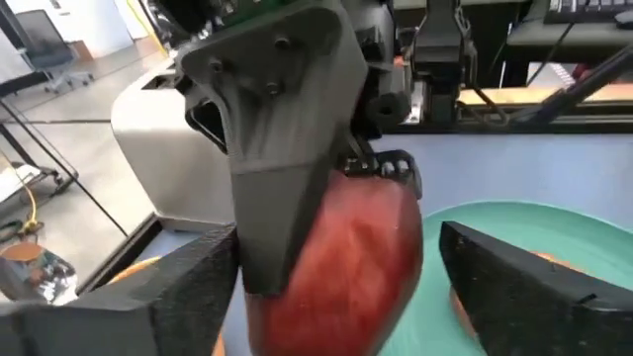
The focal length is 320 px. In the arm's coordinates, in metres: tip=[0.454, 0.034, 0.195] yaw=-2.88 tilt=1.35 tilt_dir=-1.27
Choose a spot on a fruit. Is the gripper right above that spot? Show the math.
Fruit: pixel (340, 262)
Where the gripper would land: (348, 236)
Error right in the image ≈ -0.002 m
Error up in the image ≈ -0.017 m
Image right, in the arm's axes = (cos(yaw), sin(yaw)) = (cos(-2.88), sin(-2.88)) = (-0.966, -0.259)
Image up, in the arm's axes = (-sin(yaw), cos(yaw)) = (0.259, -0.966)
Move = error right × image right + error up × image up = -0.002 × (-0.966, -0.259) + (-0.017) × (0.259, -0.966) = (-0.002, 0.017) m
New position = tip + move = (0.454, 0.034) + (-0.002, 0.017) = (0.452, 0.051) m
Length of the move = √((-0.002)² + 0.017²) = 0.017 m
Lined up (within 0.02 m)? 0.017 < 0.02, so yes
